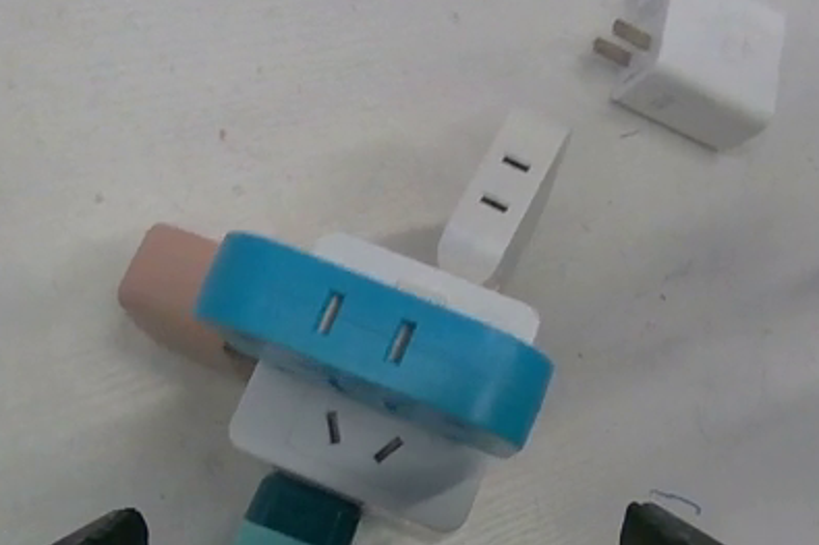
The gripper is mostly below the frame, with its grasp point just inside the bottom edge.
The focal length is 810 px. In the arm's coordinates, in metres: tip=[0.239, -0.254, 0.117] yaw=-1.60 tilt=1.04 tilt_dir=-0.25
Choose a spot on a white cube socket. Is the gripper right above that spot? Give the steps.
White cube socket: pixel (299, 425)
Going straight down, the gripper lands at: (325, 518)
Gap right in the picture ≈ -0.008 m
Gap up in the picture ≈ 0.021 m
Picture right, in the arm's axes = (cos(yaw), sin(yaw)) = (cos(-1.60), sin(-1.60)) = (-0.029, -1.000)
Picture up, in the arm's axes = (-sin(yaw), cos(yaw)) = (1.000, -0.029)
Move = gap right × picture right + gap up × picture up = -0.008 × (-0.029, -1.000) + 0.021 × (1.000, -0.029) = (0.021, 0.007) m
Target = tip + move = (0.239, -0.254) + (0.021, 0.007) = (0.260, -0.247) m
Length of the move = √(0.021² + 0.007²) = 0.022 m
Lined up (within 0.02 m)? 0.022 ≥ 0.02, so no
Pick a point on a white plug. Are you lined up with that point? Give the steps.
White plug: pixel (699, 48)
Going straight down, the gripper lands at: (325, 518)
Gap right in the picture ≈ 0.146 m
Gap up in the picture ≈ 0.172 m
Picture right, in the arm's axes = (cos(yaw), sin(yaw)) = (cos(-1.60), sin(-1.60)) = (-0.029, -1.000)
Picture up, in the arm's axes = (-sin(yaw), cos(yaw)) = (1.000, -0.029)
Move = gap right × picture right + gap up × picture up = 0.146 × (-0.029, -1.000) + 0.172 × (1.000, -0.029) = (0.168, -0.151) m
Target = tip + move = (0.239, -0.254) + (0.168, -0.151) = (0.407, -0.405) m
Length of the move = √(0.168² + (-0.151)²) = 0.226 m
Lined up (within 0.02 m)? 0.226 ≥ 0.02, so no
